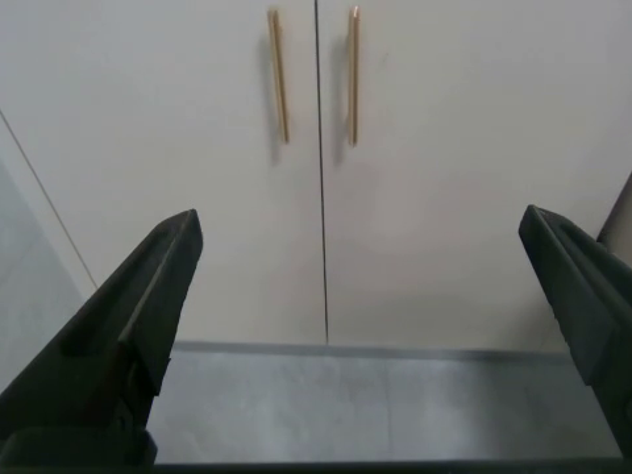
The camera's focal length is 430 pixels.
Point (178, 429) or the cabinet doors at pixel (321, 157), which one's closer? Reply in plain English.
Between the cabinet doors at pixel (321, 157) and point (178, 429), the one that comes first in depth is the cabinet doors at pixel (321, 157).

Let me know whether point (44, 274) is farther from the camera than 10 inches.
Yes.

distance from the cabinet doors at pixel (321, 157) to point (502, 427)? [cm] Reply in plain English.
Measured in 3D, the distance from the cabinet doors at pixel (321, 157) to point (502, 427) is 65.7 centimetres.

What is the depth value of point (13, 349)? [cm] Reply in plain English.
In camera coordinates, point (13, 349) has a depth of 63.2 centimetres.

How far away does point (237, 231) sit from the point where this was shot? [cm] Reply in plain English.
Point (237, 231) appears at a camera distance of 65.9 centimetres.

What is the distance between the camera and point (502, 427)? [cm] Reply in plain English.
Relative to the camera, point (502, 427) sits at a depth of 82.6 centimetres.

